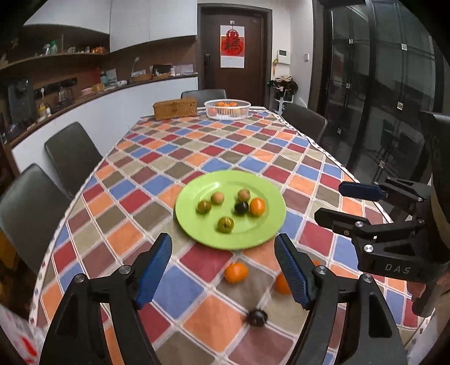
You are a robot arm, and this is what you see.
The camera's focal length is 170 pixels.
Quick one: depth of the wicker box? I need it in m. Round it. about 0.88 metres
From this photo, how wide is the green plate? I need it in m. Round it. about 0.22 metres
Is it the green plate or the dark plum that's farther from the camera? the green plate
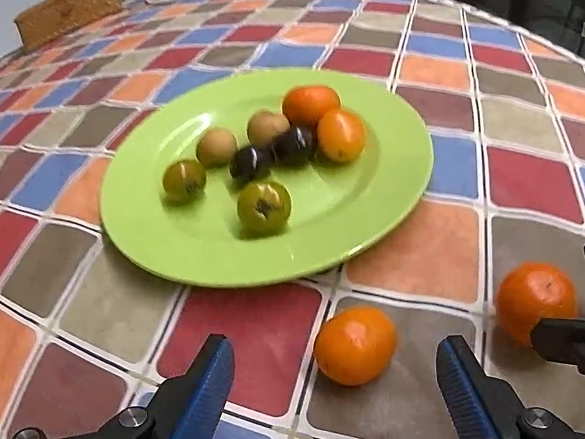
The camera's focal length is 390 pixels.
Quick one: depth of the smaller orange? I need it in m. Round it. about 0.15 metres
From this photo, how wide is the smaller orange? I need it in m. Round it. about 0.03 metres
